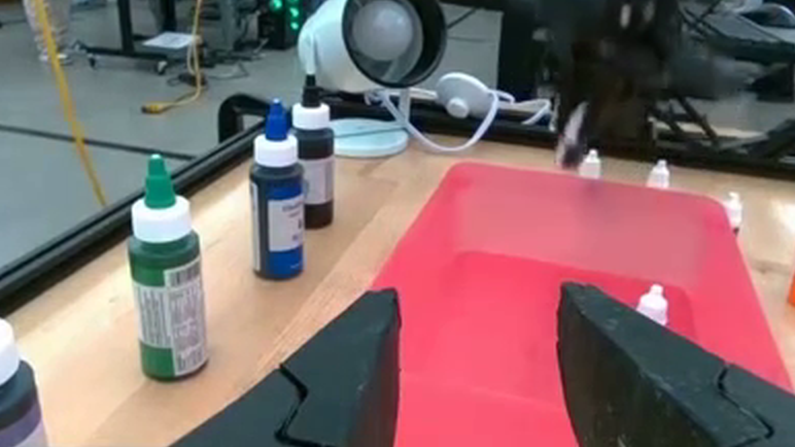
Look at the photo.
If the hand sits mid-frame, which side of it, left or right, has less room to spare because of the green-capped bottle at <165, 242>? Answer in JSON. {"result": "left"}
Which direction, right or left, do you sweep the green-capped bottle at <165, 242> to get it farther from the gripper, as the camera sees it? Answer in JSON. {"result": "left"}
